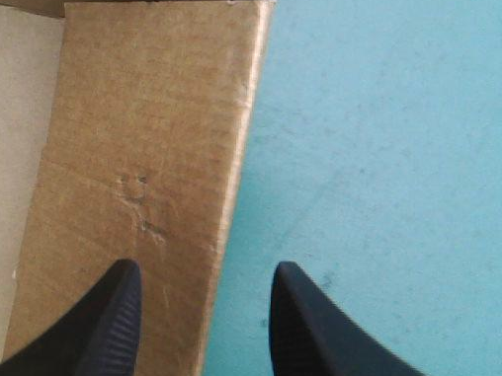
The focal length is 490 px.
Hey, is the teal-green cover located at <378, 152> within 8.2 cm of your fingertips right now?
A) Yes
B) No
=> B
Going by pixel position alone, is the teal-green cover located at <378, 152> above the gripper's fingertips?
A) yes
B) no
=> A
